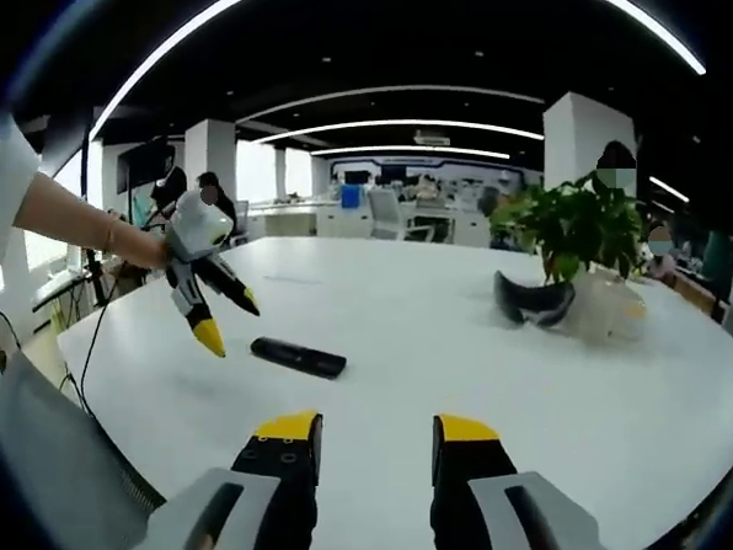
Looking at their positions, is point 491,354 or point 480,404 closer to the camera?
point 480,404

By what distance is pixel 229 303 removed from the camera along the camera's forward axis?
54.1 centimetres

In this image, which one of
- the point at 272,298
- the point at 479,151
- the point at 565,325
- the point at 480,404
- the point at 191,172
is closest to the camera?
the point at 480,404

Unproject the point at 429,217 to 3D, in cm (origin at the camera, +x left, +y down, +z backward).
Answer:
(-68.4, -63.3, -271.5)

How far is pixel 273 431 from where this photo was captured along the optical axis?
8.4 cm

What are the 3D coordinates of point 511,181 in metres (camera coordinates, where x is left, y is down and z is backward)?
(-2.669, -1.780, -4.071)

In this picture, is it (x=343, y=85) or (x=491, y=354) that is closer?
(x=491, y=354)

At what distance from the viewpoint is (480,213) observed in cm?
268.3

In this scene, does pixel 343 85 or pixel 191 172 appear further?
pixel 191 172

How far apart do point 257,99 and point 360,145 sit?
2494 mm

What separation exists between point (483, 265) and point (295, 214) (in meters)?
2.80

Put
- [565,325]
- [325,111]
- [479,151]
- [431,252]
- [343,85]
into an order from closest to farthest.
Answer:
[565,325]
[431,252]
[343,85]
[325,111]
[479,151]

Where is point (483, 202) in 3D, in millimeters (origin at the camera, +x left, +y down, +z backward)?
(-1490, -943, -2984)

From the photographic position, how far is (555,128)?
228.9 centimetres

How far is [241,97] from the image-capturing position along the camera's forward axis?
2.65m

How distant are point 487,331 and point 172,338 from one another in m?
0.59

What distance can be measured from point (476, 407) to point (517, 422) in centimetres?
5.6

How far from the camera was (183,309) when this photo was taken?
252 millimetres

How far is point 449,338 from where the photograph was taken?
1.339ft

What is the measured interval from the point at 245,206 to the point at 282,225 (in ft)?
3.35

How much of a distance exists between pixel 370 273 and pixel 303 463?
0.66 meters

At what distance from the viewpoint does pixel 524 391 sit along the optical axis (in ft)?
0.89

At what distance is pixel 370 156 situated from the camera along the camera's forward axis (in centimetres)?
487.4
